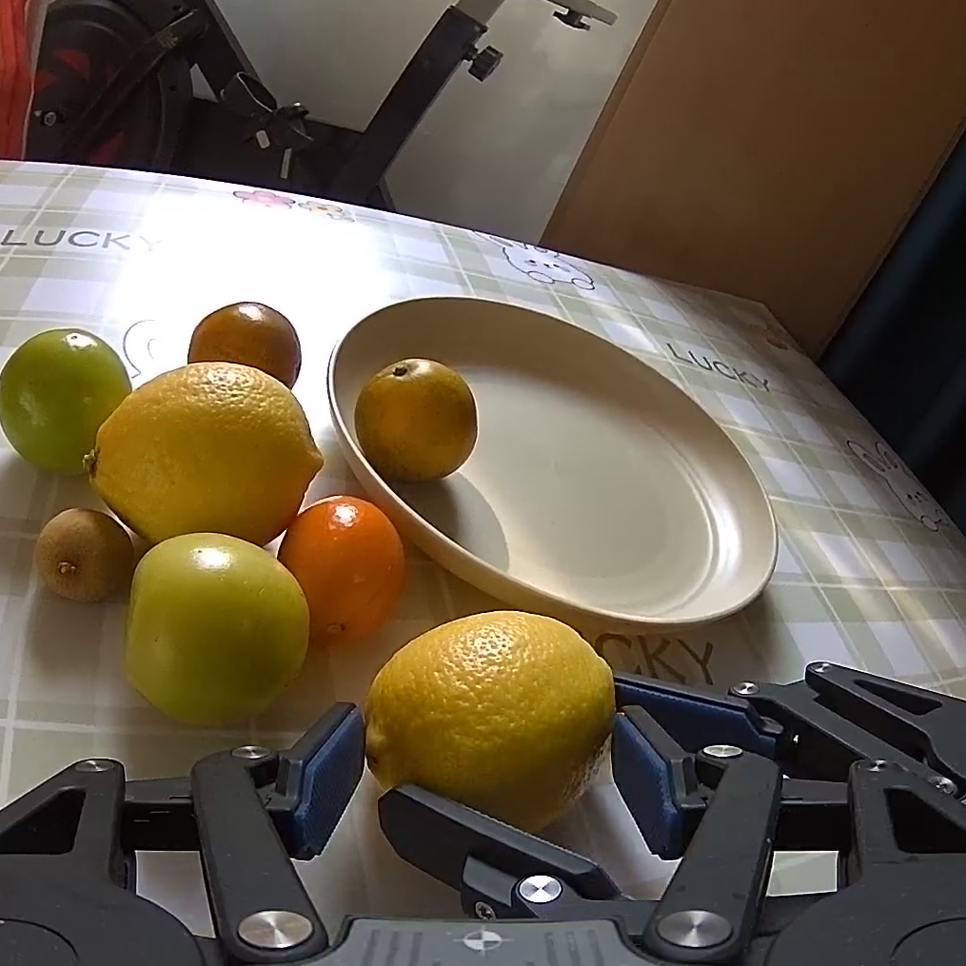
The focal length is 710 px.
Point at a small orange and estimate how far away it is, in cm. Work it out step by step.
Position in the image: (343, 550)
Endpoints: (320, 501), (372, 631)
Span in pixels = √((372 − 320)² + (631 − 501)²) = 140 px
Physical span ≈ 3.8 cm
Depth = focal length × physical span / span in pixels = 710 × 3.8 / 140 = 19.3 cm
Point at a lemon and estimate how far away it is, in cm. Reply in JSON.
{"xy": [210, 447], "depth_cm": 17.2}
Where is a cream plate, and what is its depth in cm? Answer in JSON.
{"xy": [601, 495], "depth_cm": 29.5}
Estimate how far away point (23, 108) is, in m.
0.791
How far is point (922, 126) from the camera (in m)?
0.487
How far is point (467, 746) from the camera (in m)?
0.135
